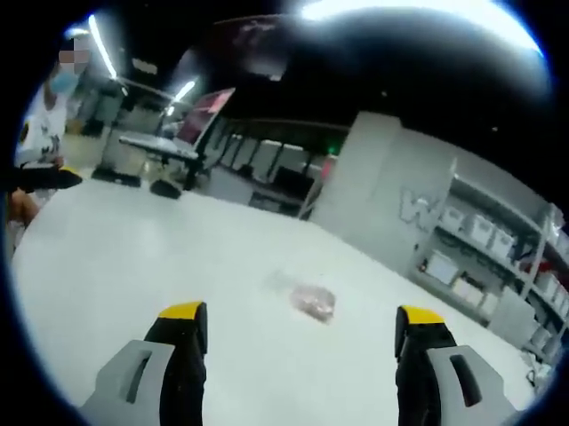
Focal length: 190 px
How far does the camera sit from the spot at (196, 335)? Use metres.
0.06

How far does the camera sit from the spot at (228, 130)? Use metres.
5.10

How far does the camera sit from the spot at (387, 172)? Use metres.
2.86

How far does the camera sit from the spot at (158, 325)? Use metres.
0.06

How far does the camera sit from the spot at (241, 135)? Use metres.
5.09

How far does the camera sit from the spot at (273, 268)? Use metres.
0.37

